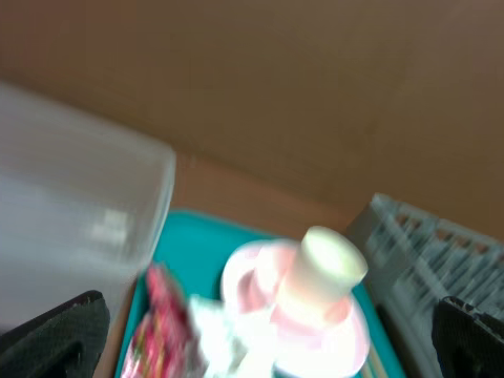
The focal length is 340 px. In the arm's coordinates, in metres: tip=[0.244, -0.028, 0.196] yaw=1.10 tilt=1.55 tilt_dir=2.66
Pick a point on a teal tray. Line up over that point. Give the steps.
Teal tray: at (200, 239)
Going straight down, the gripper lands: below the image
Offset right in the image: about 0.004 m
Offset up in the image: about 0.285 m
Image right, in the arm's axes = (cos(yaw), sin(yaw)) = (cos(1.10), sin(1.10)) = (0.454, 0.891)
Image up, in the arm's axes = (-sin(yaw), cos(yaw)) = (-0.891, 0.454)
Move = offset right * image right + offset up * image up = 0.004 * (0.454, 0.891) + 0.285 * (-0.891, 0.454) = (-0.252, 0.133) m
Target = tip + move = (0.244, -0.028) + (-0.252, 0.133) = (-0.008, 0.105) m
Length of the move = sqrt((-0.252)^2 + 0.133^2) = 0.285 m
Lined up before moving (within 0.02 m)? 0.285 >= 0.02, so no
